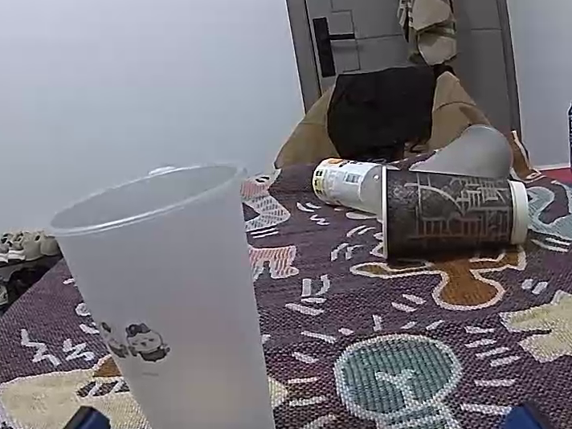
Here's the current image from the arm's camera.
Suppose a half-photo thumbnail must exclude the dark paper cup. Which half, left or right, should it show? left
Sweeping sideways from the photo's centre, which direction gets you to the edge without ever passing the dark paper cup, left or right? left
